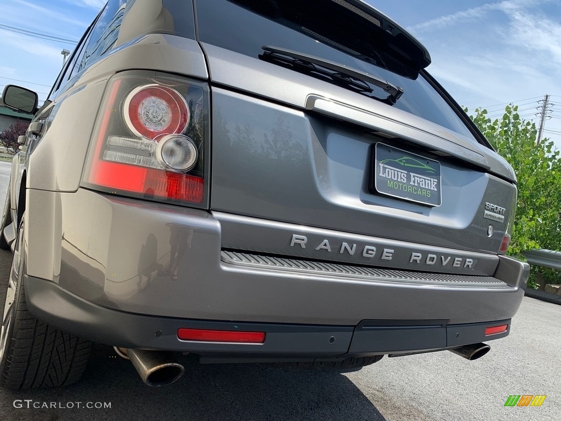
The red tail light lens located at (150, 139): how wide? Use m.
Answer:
Somewhere near 0.33 m.
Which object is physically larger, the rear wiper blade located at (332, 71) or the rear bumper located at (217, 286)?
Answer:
The rear bumper, at its longest.
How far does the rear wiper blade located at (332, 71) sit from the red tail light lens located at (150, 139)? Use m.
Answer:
I'd say 0.78 m.
